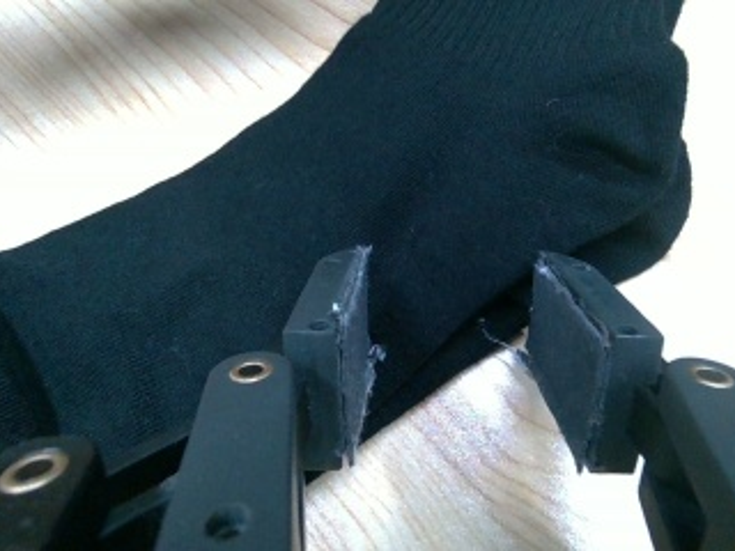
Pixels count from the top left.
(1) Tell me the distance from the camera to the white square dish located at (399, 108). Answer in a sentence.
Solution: I don't see the white square dish anywhere in the frame.
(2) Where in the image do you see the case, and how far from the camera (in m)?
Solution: I don't see any case in this image.
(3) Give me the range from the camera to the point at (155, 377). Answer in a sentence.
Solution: I'd estimate 0.100 m.
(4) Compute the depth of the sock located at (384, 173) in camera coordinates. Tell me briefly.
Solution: Estimated at 0.119 m.
